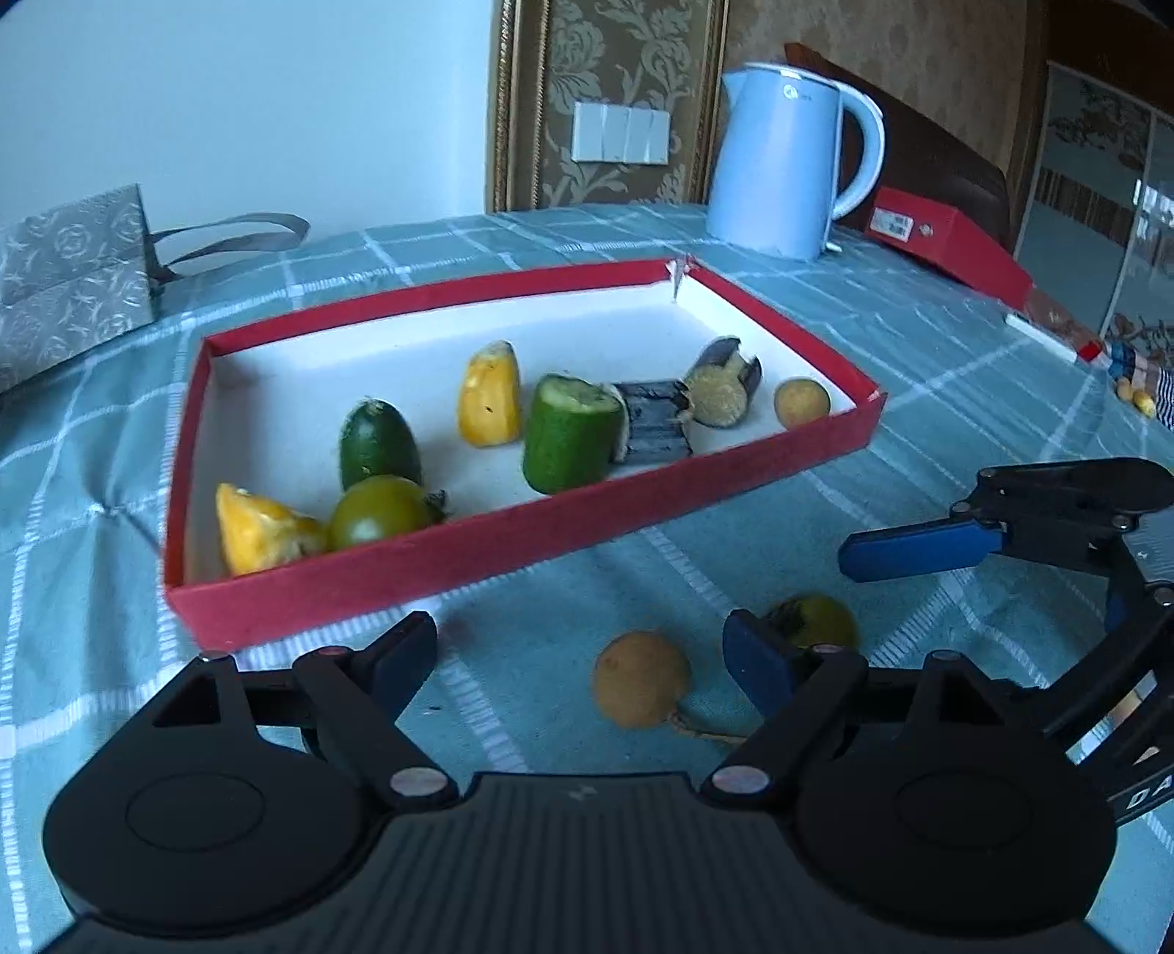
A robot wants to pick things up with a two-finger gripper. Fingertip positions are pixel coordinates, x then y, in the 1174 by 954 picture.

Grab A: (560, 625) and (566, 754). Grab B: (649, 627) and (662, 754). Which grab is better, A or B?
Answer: B

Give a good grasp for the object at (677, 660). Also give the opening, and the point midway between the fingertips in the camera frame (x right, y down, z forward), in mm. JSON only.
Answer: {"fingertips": [[556, 662], [715, 715]], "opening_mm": 48, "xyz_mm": [16, 57, 149]}

